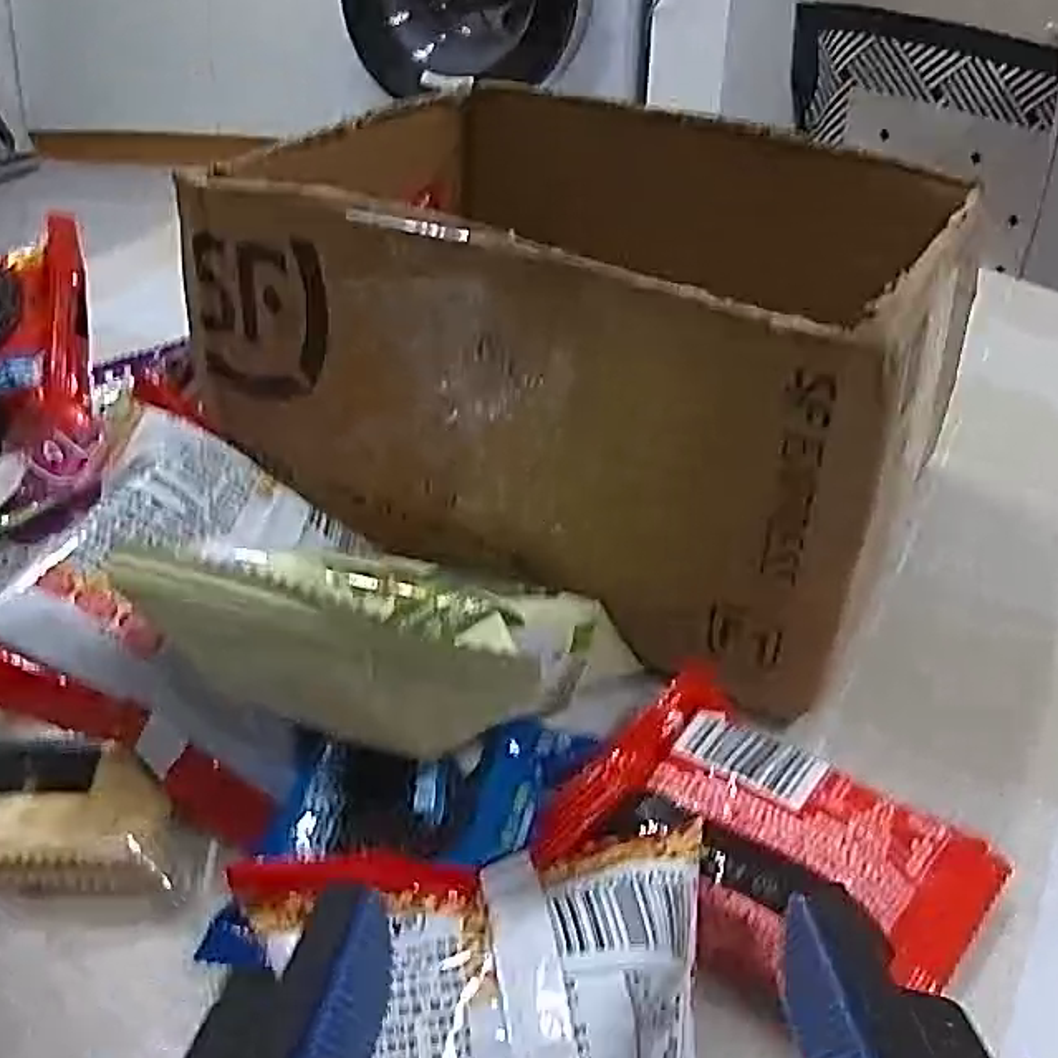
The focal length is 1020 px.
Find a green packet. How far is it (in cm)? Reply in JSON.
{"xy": [376, 653], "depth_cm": 17.0}
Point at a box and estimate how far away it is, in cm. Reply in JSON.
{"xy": [643, 361], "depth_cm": 20.8}
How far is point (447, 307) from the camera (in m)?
0.224
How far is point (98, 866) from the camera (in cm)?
20.7
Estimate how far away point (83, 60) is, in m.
2.085
